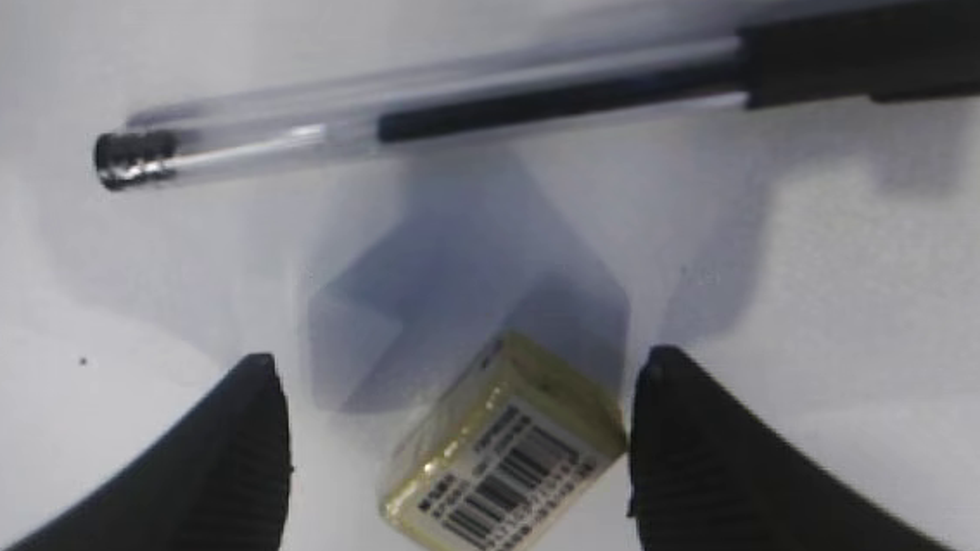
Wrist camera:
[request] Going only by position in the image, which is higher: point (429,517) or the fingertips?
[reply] the fingertips
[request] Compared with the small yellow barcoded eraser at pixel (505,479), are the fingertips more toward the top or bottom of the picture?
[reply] top
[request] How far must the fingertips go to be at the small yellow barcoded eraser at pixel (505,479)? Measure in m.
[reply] 0.016 meters
